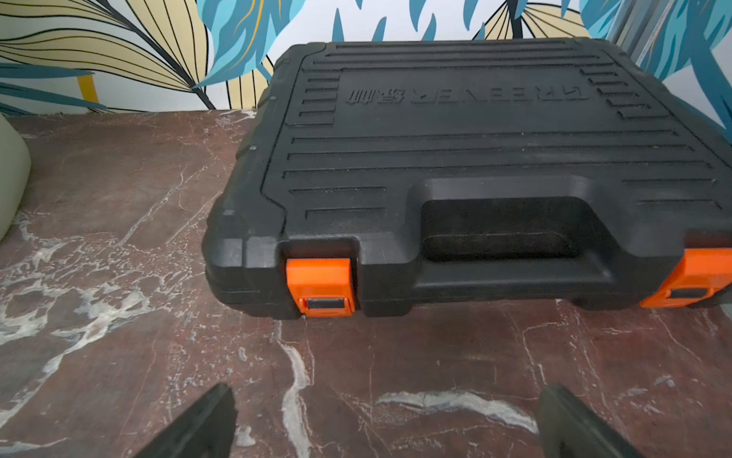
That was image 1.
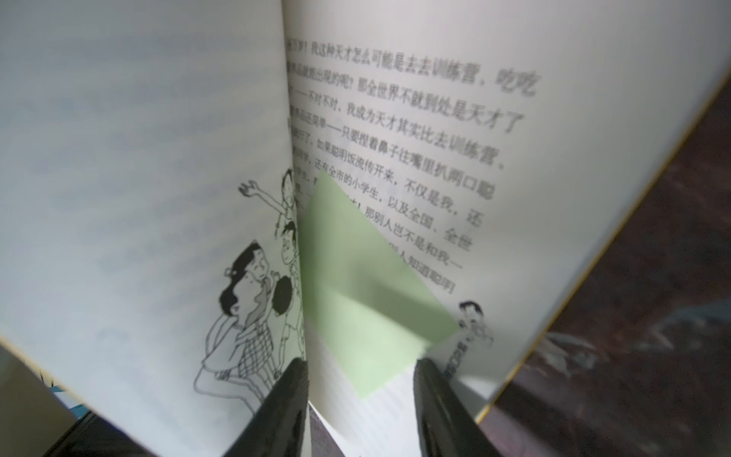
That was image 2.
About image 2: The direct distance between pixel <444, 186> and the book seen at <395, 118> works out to 2.2 centimeters.
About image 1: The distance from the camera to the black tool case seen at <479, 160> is 21.1 centimeters.
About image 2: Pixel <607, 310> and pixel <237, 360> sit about 11.7 centimeters from each other.
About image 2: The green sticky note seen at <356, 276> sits 10.5 centimeters from the camera.
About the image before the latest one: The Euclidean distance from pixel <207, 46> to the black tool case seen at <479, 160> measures 36.8 centimeters.
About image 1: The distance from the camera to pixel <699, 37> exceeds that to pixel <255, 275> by 10.3 centimeters.
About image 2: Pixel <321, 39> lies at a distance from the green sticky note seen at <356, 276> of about 7.7 centimeters.
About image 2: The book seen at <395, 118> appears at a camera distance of 7.1 centimeters.
